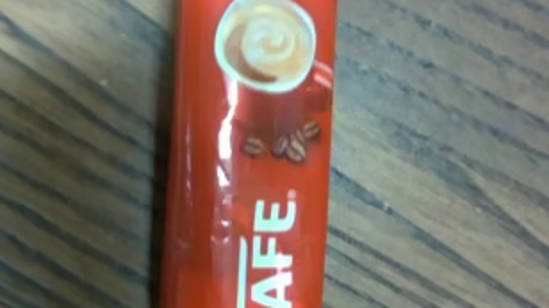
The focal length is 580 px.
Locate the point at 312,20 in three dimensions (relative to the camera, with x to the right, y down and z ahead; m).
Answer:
(0.006, -0.022, 0.099)

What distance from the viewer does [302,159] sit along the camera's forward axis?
0.10 m

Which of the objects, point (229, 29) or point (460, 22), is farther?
point (460, 22)

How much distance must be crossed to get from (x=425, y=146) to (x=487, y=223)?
0.065 feet

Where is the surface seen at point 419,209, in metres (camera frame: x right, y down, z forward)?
(0.027, 0.011, 0.117)

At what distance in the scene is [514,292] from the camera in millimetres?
122

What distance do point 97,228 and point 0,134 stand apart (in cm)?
2.4

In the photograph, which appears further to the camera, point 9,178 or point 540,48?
point 540,48

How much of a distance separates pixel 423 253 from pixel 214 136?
5.0 centimetres

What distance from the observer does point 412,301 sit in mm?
116

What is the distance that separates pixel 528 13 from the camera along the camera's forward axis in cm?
12.5

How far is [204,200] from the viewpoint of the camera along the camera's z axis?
92 mm

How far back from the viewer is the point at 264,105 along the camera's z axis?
0.10 m

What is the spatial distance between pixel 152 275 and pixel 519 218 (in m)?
0.07

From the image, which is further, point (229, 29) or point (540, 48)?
point (540, 48)

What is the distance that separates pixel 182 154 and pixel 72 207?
0.077ft

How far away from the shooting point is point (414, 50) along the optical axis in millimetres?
118

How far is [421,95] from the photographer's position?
0.388ft

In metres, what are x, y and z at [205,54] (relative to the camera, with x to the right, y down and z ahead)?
(-0.011, -0.016, 0.093)

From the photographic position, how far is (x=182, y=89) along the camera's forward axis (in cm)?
9.5
